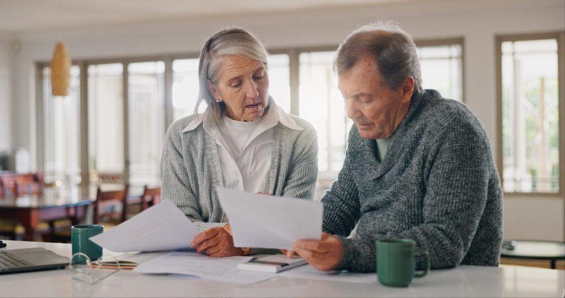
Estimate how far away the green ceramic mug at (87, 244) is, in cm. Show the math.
Edges: (84, 224), (84, 264)
Actual span ~ 11.2 cm
Span in the image = 264 - 224 = 40 px
Focal length ~ 580 px
Depth = focal length * actual span / span in the image = 580 * 11.2 / 40 = 162.4 cm
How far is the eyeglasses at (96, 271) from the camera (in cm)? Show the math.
Edges: (72, 254), (116, 273)
Actual span ~ 12.3 cm
Span in the image = sqrt((116 - 72)**2 + (273 - 254)**2) = 48 px
Depth = focal length * actual span / span in the image = 580 * 12.3 / 48 = 148.6 cm
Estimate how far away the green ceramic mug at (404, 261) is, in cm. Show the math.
Edges: (375, 262), (431, 262)
Actual span ~ 11.8 cm
Span in the image = 431 - 375 = 56 px
Depth = focal length * actual span / span in the image = 580 * 11.8 / 56 = 122.2 cm
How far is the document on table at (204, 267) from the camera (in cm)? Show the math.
Edges: (140, 264), (276, 275)
Actual span ~ 34.5 cm
Span in the image = sqrt((276 - 140)**2 + (275 - 264)**2) = 136 px
Depth = focal length * actual span / span in the image = 580 * 34.5 / 136 = 147.1 cm
